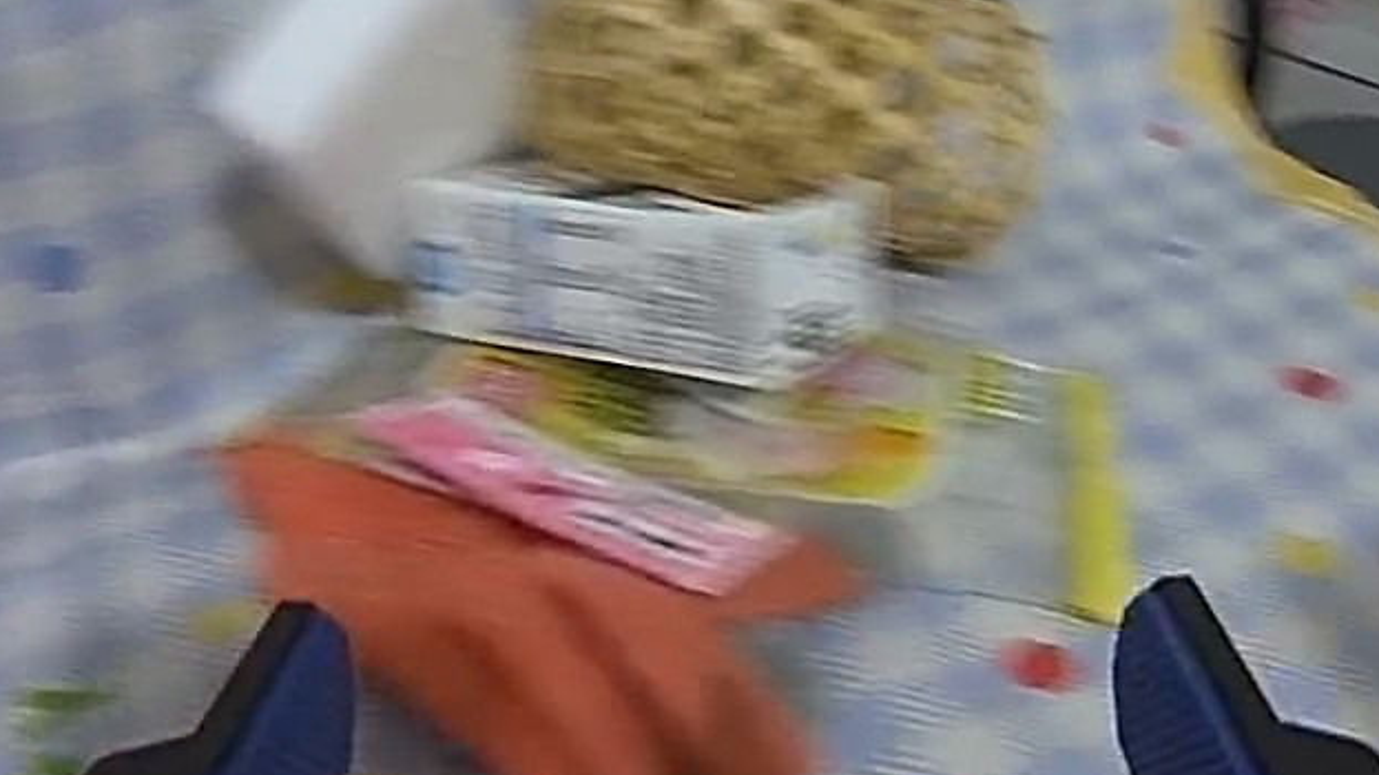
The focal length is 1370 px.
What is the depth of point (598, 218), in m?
0.324
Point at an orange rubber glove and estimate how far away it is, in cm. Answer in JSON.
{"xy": [556, 696], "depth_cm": 22.9}
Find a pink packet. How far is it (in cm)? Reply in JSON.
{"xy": [581, 505], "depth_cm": 28.2}
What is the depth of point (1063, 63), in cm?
48.8
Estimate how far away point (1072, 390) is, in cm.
36.9
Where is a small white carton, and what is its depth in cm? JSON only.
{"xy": [647, 275], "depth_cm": 32.0}
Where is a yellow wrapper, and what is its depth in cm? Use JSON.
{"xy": [957, 448], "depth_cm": 32.9}
